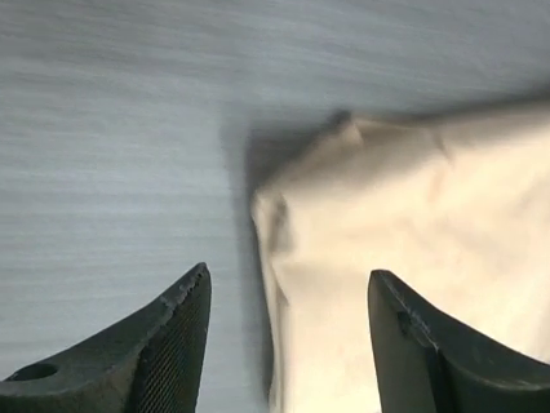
Horizontally, the tan cloth seen at (477, 207) is offset from the gripper to the right.
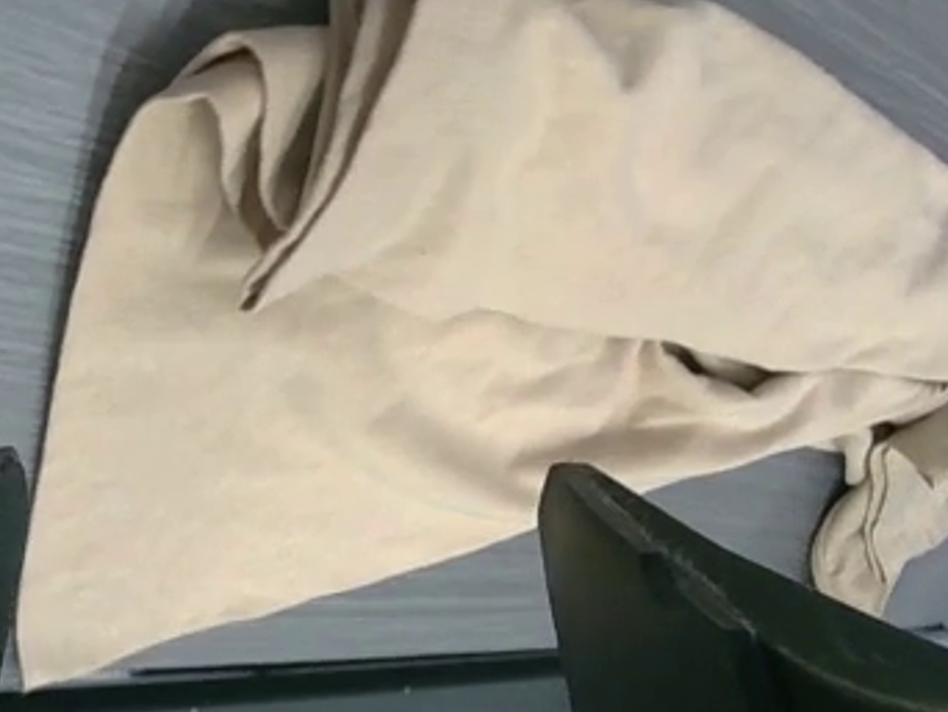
Horizontally, the beige cloth seen at (464, 236) is offset from the gripper to the right.
